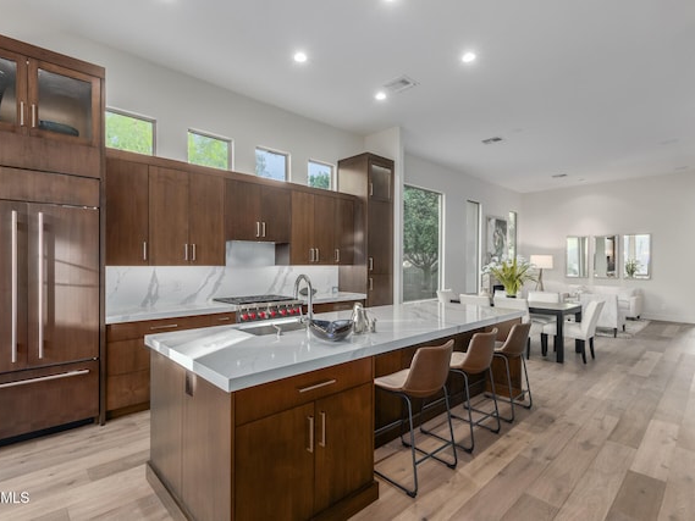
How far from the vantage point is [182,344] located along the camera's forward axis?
1.92 m

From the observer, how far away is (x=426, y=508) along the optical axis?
6.66 feet

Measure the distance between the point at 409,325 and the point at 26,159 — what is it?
2969 mm

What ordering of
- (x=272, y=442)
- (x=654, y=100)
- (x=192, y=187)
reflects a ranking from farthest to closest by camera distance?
(x=654, y=100), (x=192, y=187), (x=272, y=442)

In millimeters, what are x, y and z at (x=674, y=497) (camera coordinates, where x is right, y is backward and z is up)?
(1859, -2198, -1349)

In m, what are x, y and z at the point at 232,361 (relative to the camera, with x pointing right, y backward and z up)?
(-0.50, -1.62, -0.44)

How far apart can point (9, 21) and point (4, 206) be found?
172 cm

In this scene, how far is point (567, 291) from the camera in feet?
31.4

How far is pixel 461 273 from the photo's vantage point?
8080mm

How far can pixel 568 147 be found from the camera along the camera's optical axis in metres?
6.50

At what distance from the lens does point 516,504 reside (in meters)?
2.08

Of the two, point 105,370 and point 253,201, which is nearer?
point 105,370

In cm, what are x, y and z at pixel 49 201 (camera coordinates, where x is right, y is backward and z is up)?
(-219, -266, 43)

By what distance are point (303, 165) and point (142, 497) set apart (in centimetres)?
413

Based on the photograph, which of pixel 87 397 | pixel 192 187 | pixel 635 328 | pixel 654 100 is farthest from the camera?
pixel 635 328

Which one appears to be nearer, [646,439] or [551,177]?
[646,439]

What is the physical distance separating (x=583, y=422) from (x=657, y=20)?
335 centimetres

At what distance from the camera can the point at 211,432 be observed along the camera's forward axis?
1562mm

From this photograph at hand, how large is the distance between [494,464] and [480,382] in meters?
1.27

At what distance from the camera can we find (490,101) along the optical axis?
469 cm

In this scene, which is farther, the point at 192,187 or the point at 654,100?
the point at 654,100

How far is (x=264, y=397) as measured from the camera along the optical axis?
5.06ft

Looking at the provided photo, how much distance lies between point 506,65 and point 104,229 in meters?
4.04
